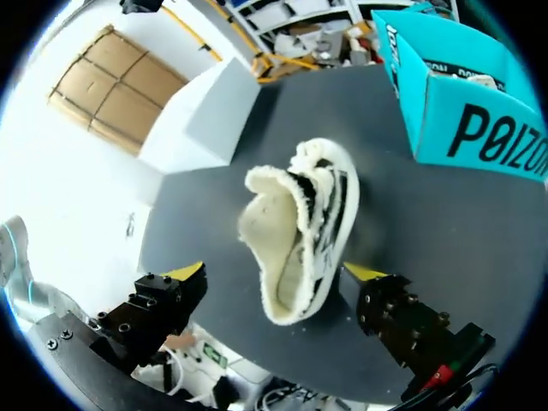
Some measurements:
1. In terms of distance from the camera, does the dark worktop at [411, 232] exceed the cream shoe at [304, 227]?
Yes
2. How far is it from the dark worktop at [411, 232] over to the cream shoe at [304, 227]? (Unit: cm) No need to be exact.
Roughly 16 cm in a straight line.
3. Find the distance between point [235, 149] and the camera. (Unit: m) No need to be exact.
It's 0.42 m away.
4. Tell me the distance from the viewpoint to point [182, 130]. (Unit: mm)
Roughly 298 mm from the viewpoint.
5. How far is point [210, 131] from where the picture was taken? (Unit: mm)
The depth is 352 mm.
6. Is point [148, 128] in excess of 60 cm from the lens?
Yes
